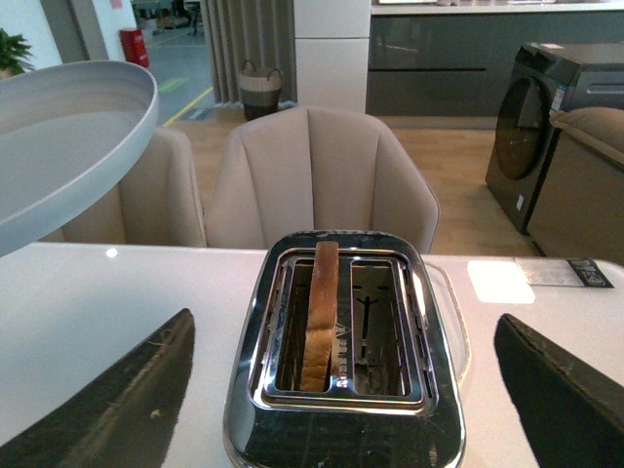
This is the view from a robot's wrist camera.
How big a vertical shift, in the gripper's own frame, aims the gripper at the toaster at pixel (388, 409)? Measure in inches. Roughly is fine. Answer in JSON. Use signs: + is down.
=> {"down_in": 5}
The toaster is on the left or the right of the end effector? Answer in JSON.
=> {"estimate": "right"}
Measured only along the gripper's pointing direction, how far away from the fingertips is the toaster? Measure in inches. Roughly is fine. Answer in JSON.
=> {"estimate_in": 3}
